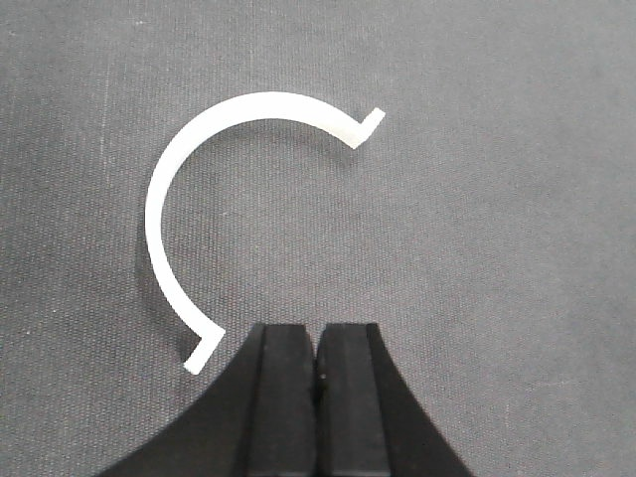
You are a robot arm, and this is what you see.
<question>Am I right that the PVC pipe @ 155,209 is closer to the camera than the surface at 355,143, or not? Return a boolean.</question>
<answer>true</answer>
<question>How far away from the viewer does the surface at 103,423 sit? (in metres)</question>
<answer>0.262 metres</answer>
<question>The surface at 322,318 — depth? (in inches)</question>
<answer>12.0 inches</answer>
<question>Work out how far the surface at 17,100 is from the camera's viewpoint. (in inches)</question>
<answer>11.4 inches</answer>
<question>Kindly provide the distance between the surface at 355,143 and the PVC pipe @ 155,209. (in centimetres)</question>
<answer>13.7 centimetres</answer>
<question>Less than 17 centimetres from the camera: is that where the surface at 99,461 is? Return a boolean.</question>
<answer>false</answer>
